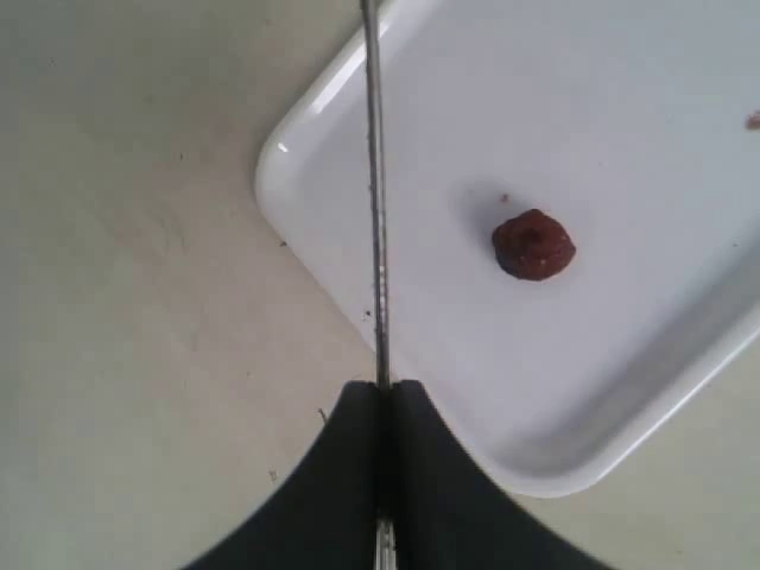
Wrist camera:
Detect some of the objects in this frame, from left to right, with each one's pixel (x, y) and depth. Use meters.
dark brown lump: [532, 245], 0.198 m
white tray: [624, 121], 0.209 m
dark brown lump: [753, 121], 0.191 m

